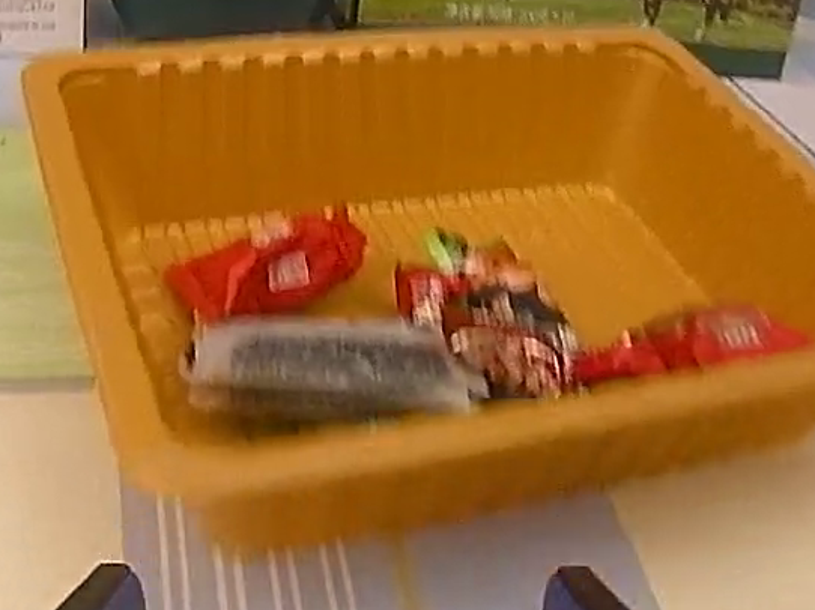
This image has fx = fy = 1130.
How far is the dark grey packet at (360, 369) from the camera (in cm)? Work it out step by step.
True size ≈ 8.4 cm
Edge pixels: (184, 375), (466, 367)
Size in pixels = √((466 − 184)² + (375 − 367)²) = 282 px
Depth = focal length × true size ÷ size in pixels = 1130 × 8.4 ÷ 282 = 33.7 cm
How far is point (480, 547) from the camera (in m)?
0.314
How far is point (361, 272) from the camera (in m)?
0.410
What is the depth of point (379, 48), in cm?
41.7
